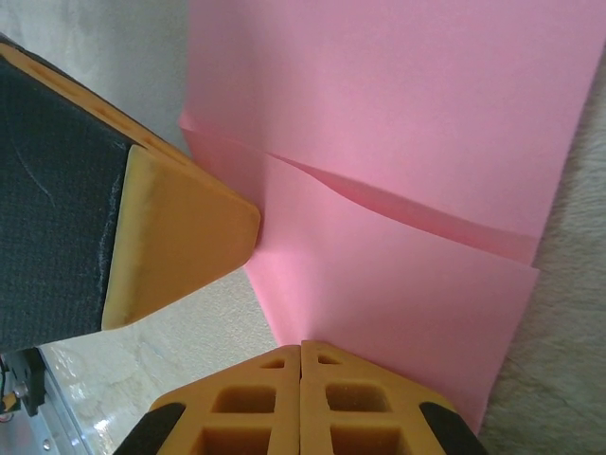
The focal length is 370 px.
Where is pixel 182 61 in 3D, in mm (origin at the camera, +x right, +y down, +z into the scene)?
(-35, -49, 110)

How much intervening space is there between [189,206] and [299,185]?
26 millimetres

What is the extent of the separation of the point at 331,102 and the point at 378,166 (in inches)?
0.68

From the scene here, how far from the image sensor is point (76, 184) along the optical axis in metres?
0.06

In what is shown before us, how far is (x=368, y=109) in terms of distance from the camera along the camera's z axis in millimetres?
73

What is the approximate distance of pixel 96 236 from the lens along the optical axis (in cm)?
6.5

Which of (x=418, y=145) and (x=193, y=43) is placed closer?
(x=418, y=145)

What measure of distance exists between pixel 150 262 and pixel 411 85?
0.191 ft

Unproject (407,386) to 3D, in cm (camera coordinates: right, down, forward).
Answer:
(2.0, 3.0, 6.9)

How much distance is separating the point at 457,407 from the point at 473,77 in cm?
6.0

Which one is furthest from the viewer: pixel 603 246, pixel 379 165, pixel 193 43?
pixel 193 43

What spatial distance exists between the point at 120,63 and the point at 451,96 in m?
0.12

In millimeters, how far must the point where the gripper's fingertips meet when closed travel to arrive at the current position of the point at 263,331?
17

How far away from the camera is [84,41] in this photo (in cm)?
15.1

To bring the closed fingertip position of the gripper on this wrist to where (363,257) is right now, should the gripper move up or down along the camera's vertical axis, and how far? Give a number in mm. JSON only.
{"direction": "up", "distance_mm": 27}

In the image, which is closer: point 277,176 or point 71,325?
point 71,325

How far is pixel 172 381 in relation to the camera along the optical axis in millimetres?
150

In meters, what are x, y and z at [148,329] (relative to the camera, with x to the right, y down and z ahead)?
(-0.064, 0.044, 0.156)

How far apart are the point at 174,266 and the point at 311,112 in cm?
4.4

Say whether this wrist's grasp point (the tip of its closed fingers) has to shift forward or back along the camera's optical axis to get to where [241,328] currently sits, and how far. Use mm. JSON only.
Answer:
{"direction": "forward", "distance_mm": 19}

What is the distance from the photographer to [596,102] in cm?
5.1

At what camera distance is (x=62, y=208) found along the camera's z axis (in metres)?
0.06

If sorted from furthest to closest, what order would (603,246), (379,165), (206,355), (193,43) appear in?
(206,355)
(193,43)
(379,165)
(603,246)

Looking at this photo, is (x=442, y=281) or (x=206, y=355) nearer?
(x=442, y=281)

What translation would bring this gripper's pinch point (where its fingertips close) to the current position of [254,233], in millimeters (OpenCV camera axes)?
(-13, -32, 2)

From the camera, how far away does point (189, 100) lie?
11.1cm

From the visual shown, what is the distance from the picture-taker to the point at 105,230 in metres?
0.07
